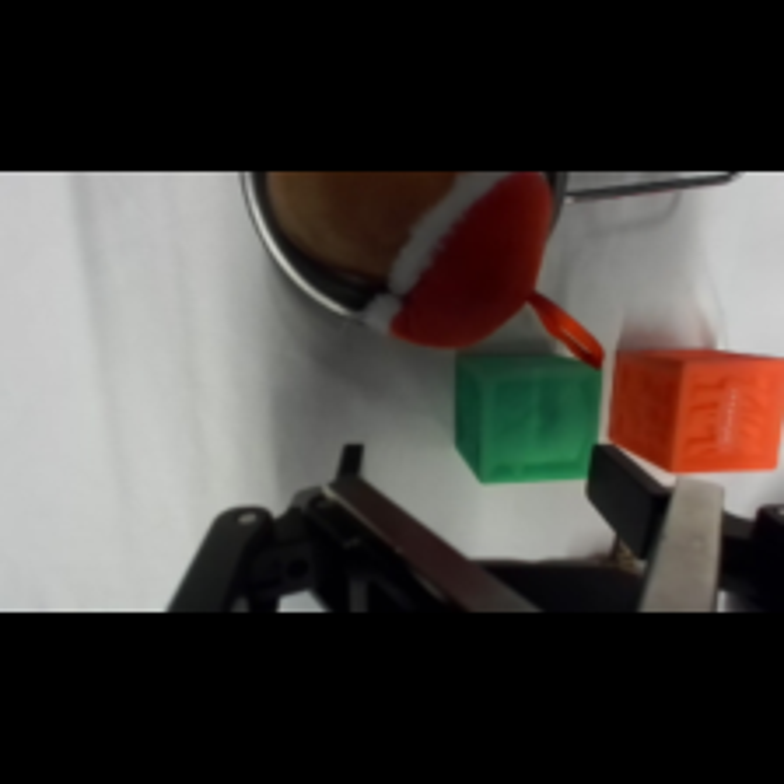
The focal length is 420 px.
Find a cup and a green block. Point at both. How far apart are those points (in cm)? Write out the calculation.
Cup: at (316, 264), depth ≈ 17.0 cm
Green block: at (526, 414), depth ≈ 19.8 cm
Gap in the image plane ≈ 11.2 cm
Depth gap = 19.8 - 17.0 = 2.8 cm
Distance = √(gap in the image plane² + depth gap²) = √(11.2² + 2.8²) = 11.5 cm
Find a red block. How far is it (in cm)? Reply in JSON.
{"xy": [698, 407], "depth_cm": 18.6}
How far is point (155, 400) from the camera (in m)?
0.224
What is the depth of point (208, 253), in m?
0.213
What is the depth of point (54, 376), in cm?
21.8
